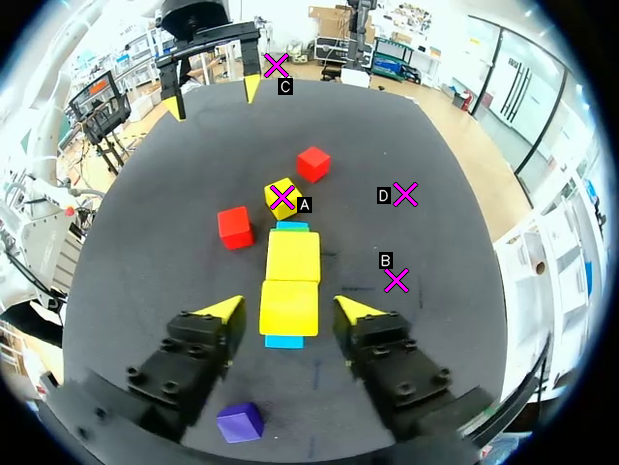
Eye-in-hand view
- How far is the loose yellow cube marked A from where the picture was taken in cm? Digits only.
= 21.1
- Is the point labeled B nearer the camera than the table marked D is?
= yes
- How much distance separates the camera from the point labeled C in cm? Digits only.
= 264.7
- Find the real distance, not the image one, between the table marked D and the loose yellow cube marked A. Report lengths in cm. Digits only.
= 17.2
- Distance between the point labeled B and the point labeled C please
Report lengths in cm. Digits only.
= 371.8
